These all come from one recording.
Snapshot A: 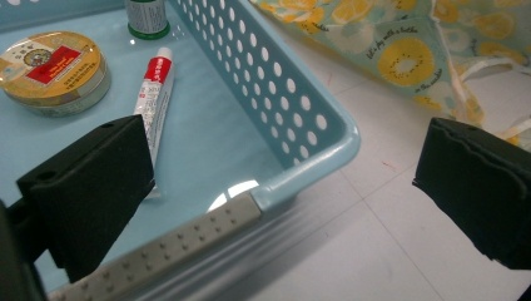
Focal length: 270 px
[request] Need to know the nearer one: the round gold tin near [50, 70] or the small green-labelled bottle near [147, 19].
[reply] round gold tin
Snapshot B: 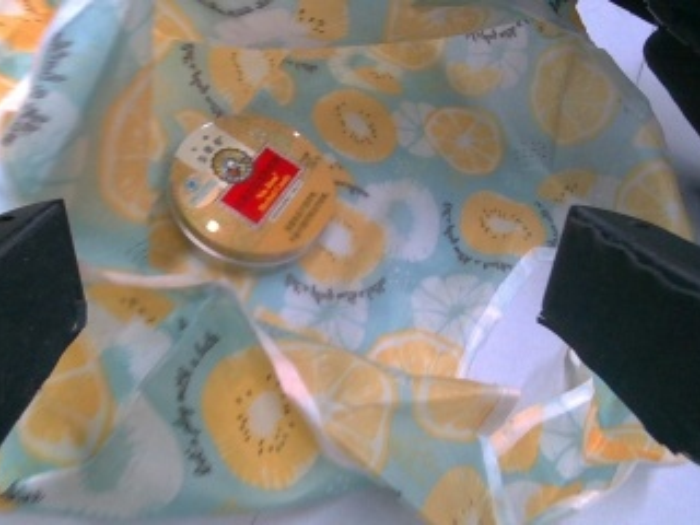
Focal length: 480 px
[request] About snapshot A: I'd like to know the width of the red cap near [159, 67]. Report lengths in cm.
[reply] 1.6
